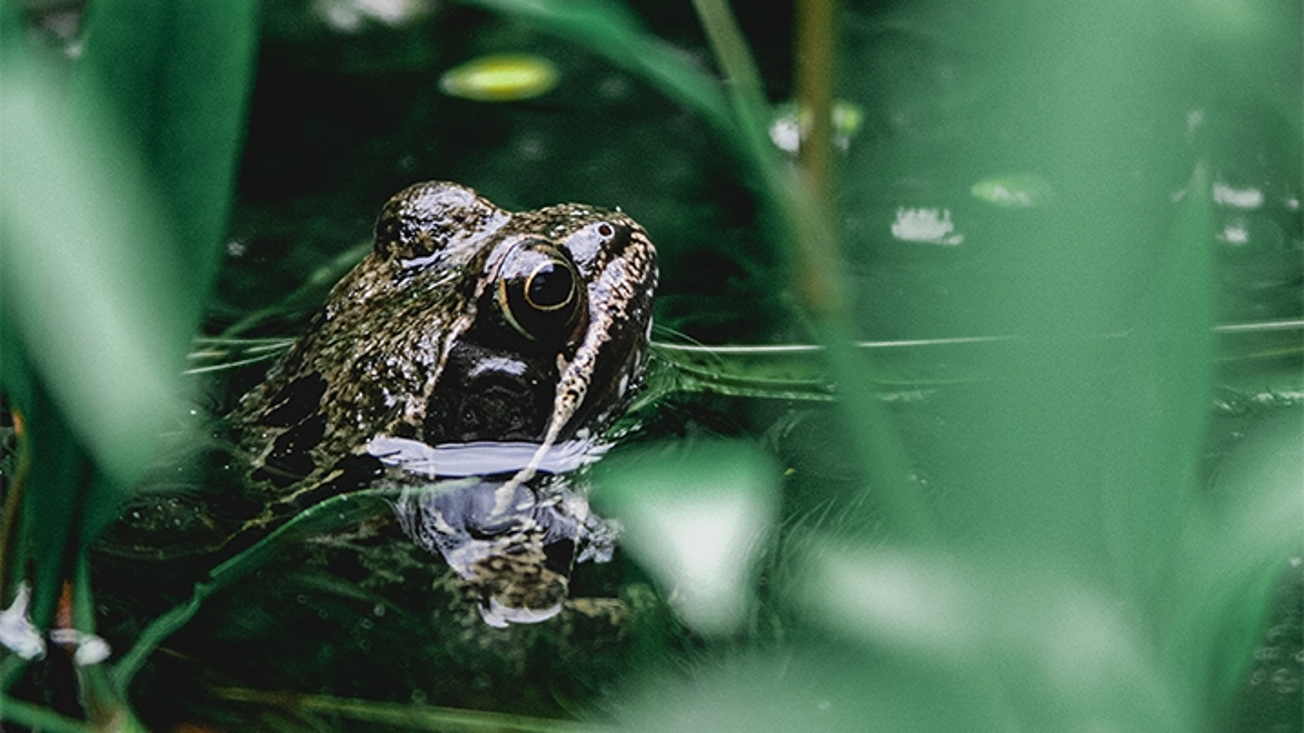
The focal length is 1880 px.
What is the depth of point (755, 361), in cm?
19.7
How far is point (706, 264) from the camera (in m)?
0.213
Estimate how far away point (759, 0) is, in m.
0.254
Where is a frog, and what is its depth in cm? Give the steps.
Position in the image: (446, 395)
Edge pixels: (113, 553), (653, 253)
Apparent span = sqrt((653 - 113)^2 + (553 - 253)^2) = 618 px
True span: about 6.1 cm
Distance from the camera = focal length * true span / apparent span = 1880 * 6.1 / 618 = 18.6 cm
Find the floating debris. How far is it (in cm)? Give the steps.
Position in the image: (501, 79)
Edge pixels: (439, 82), (557, 73)
Apparent span = sqrt((557 - 439)^2 + (82 - 73)^2) = 118 px
True span: about 1.5 cm
Distance from the camera = focal length * true span / apparent span = 1880 * 1.5 / 118 = 23.9 cm
